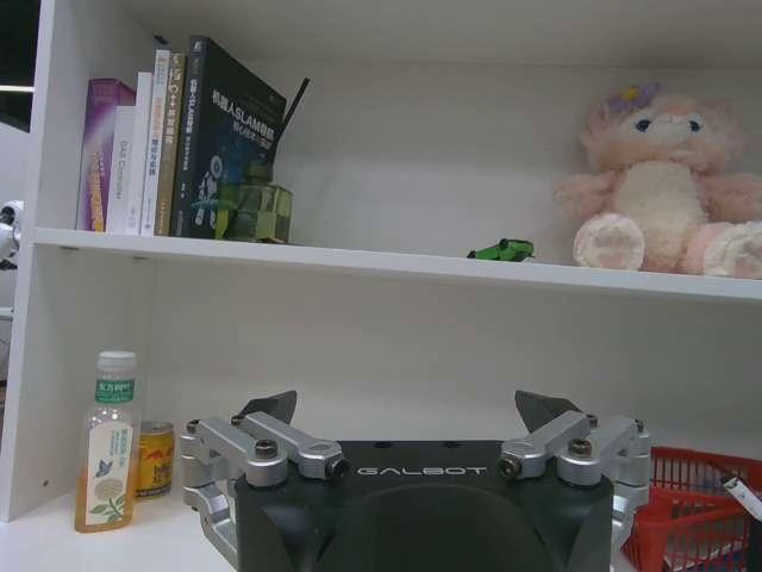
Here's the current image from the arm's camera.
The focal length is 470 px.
Please, the length of the bottle in cm? No need to be exact. Answer: 21
Which is further off, the bottle or the small can? Answer: small can
